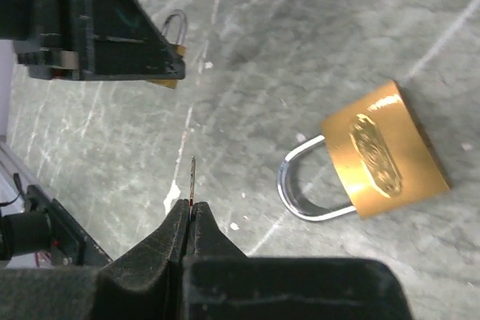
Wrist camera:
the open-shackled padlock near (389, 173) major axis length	9.6 centimetres
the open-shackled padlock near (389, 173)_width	6.5 centimetres
